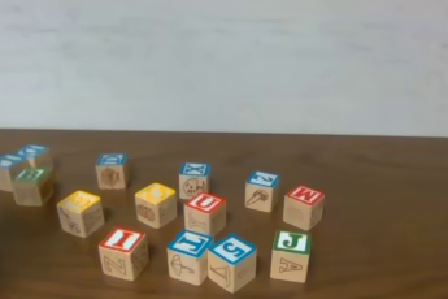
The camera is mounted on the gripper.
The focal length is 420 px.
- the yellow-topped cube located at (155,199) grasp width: 3.7 centimeters
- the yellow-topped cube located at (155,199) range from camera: 40.0 centimeters
